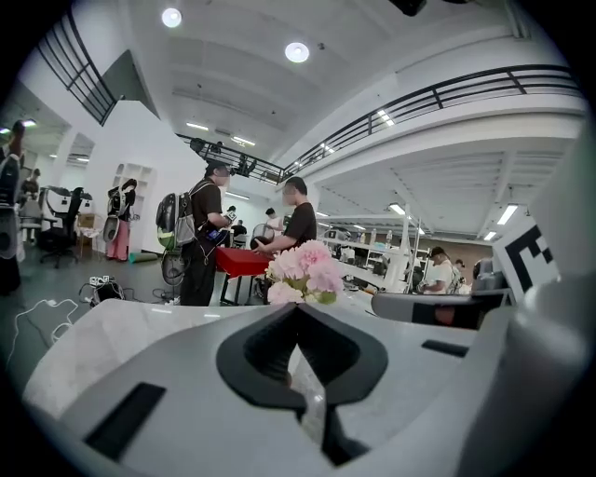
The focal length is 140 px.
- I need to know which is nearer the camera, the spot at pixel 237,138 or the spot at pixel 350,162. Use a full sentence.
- In the comparison between the spot at pixel 237,138 and the spot at pixel 350,162, the closer to the camera is the spot at pixel 350,162.
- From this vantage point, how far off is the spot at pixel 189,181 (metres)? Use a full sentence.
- Seen from the camera, the spot at pixel 189,181 lies at a depth of 2.55 metres.
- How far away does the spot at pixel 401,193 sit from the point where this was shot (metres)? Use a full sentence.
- The depth of the spot at pixel 401,193 is 2.50 metres.
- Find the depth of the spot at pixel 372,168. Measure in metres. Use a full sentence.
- In this image, the depth of the spot at pixel 372,168 is roughly 1.91 metres.
